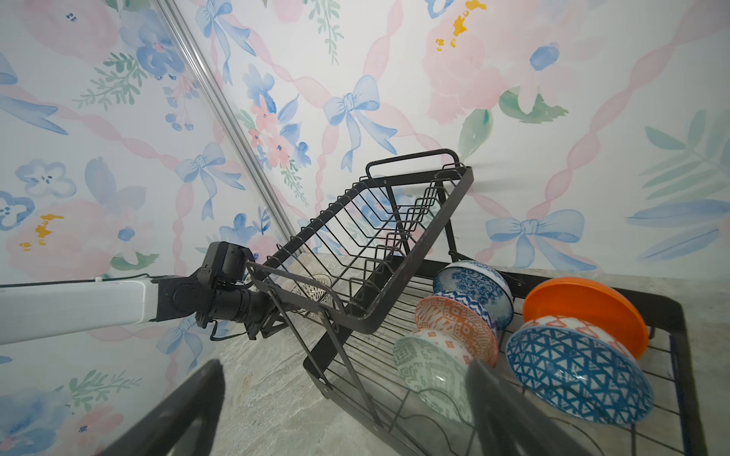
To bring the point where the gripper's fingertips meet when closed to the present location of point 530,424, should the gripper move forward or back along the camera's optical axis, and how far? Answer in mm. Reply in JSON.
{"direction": "back", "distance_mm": 26}

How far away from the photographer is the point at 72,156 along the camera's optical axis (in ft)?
1.668

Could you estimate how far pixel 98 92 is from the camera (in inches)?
21.37

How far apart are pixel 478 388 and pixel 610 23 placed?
0.436m

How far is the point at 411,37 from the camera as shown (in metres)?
0.414

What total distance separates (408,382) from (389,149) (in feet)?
1.329

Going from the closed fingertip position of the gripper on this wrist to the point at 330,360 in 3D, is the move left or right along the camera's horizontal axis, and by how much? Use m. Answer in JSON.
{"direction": "left", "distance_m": 0.026}

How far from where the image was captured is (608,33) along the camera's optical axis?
30.3 cm

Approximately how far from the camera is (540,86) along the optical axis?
1.179ft

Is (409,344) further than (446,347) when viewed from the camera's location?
Yes

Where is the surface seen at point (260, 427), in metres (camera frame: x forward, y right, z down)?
(0.435, -0.144, 0.318)

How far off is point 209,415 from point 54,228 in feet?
2.152

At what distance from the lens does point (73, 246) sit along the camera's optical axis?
50.7cm

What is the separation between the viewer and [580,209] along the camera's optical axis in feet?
1.338

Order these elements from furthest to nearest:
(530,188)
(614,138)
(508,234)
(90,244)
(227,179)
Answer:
1. (227,179)
2. (90,244)
3. (508,234)
4. (530,188)
5. (614,138)

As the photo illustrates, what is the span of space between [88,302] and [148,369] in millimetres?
404

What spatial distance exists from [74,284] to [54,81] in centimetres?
44.8

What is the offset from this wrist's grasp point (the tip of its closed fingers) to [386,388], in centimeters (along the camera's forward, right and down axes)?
(28.9, 6.3, 17.5)

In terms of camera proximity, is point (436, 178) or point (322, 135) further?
point (322, 135)

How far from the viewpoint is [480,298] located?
0.380 meters

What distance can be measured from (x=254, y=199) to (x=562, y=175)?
76.5 centimetres

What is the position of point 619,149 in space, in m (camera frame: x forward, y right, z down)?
(0.348, 0.374, -0.101)

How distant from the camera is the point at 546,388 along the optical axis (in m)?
0.312

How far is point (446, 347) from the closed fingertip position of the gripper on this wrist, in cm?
24.6

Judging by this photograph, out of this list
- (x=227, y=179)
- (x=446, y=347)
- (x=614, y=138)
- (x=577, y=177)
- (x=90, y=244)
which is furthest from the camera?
(x=227, y=179)

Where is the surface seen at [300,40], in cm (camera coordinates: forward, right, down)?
(51.9, -9.0, -36.0)

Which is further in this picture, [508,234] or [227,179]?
[227,179]
